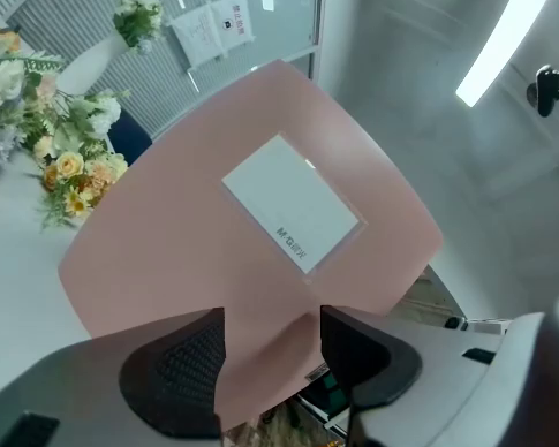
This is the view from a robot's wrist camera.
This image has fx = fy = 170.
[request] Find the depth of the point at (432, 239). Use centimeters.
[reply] 12.8 cm
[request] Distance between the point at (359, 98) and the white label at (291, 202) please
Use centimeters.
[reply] 289.1 cm
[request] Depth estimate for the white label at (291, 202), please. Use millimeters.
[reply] 119 mm
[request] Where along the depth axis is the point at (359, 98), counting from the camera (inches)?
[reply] 81.9 in
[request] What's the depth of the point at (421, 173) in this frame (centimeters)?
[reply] 207.9 cm
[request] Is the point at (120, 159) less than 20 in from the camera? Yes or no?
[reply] yes
